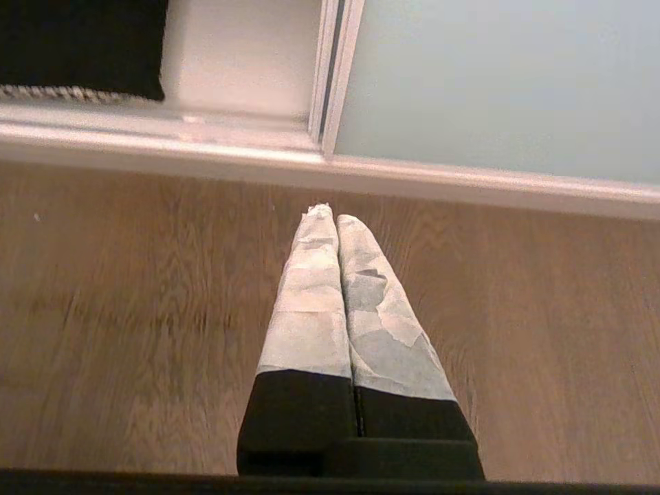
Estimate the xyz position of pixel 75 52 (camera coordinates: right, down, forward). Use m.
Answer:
(-0.410, -0.314, 0.679)

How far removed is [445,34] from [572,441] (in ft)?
2.029

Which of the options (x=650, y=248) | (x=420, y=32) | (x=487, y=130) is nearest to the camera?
(x=420, y=32)

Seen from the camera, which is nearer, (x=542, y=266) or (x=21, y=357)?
(x=21, y=357)

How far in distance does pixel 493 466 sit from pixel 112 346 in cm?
60.0

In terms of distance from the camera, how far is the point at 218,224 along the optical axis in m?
0.763

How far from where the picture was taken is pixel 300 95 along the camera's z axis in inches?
31.39

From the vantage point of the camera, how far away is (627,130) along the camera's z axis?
67.2 centimetres

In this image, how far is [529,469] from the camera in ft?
2.229

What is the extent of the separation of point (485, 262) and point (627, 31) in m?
0.394

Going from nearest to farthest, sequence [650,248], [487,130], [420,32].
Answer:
[420,32]
[487,130]
[650,248]

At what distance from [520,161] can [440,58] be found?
0.272 m

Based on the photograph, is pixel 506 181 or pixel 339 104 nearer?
pixel 339 104

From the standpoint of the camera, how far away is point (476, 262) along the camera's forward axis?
803 millimetres

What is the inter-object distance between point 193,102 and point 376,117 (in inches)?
13.20

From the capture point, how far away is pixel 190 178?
31.21 inches

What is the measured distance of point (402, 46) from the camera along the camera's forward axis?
1.772 ft

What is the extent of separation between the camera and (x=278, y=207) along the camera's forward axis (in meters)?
0.792

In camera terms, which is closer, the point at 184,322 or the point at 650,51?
the point at 650,51

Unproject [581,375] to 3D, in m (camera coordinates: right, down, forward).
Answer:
(0.406, 0.207, 0.751)

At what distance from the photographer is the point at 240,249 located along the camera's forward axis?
0.750 metres

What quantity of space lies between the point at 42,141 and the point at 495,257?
815mm

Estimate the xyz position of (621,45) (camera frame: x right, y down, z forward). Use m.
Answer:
(0.334, -0.233, 0.538)
